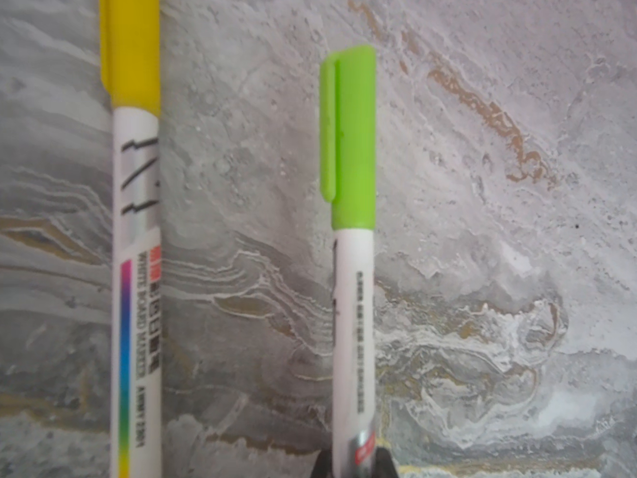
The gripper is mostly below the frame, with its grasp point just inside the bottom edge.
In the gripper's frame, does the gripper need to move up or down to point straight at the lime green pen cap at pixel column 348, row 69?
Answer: up
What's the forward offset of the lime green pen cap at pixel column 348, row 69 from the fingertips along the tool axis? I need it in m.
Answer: 0.026
